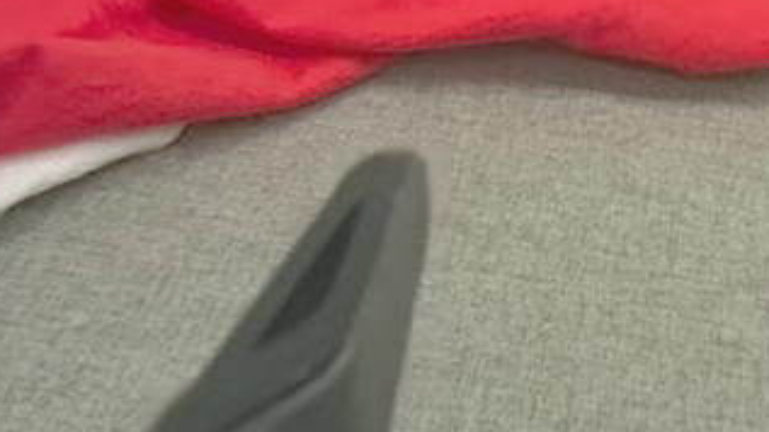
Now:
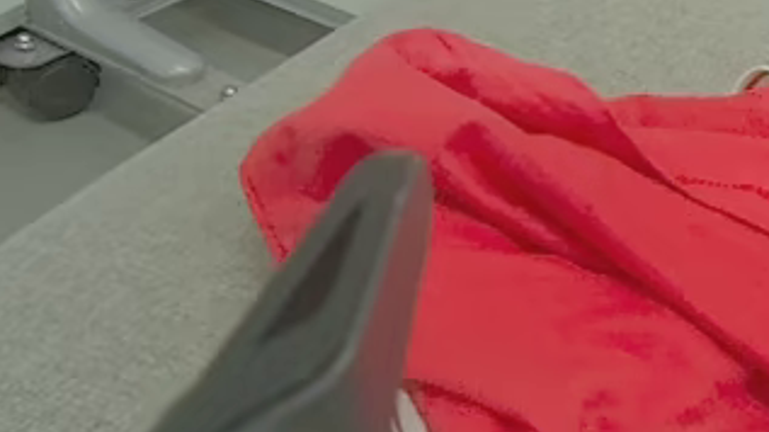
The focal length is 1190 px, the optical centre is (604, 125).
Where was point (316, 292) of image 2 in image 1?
on the gripper
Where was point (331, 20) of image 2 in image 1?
out of view
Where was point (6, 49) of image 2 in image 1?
out of view
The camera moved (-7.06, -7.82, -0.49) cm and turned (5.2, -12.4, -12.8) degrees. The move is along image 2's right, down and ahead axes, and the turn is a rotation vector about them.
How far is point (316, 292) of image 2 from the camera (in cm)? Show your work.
Same point in image 1: it moves with the camera, so can't triangulate
Depth by eye ≈ 8.8 cm
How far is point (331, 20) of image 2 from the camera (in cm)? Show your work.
Same point in image 1: out of view, so can't triangulate
Depth by eye ≈ 102.7 cm
